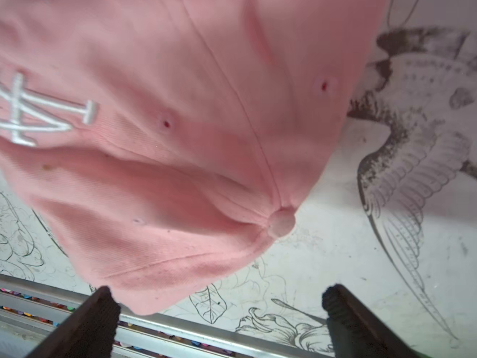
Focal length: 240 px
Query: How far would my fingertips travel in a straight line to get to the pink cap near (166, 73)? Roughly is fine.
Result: 3 inches.
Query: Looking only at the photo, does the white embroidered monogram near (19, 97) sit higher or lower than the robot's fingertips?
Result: In the photo, the white embroidered monogram near (19, 97) appears higher than the robot's fingertips.
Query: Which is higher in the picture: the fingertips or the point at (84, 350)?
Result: In the picture, the fingertips appear higher than the point at (84, 350).
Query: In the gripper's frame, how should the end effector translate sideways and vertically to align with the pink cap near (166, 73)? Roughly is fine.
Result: Left 1 inch / up 3 inches.
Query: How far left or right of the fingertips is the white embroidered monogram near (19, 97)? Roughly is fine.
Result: Left 3 inches.
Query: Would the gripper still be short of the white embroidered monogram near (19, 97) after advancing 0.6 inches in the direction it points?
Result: Yes.
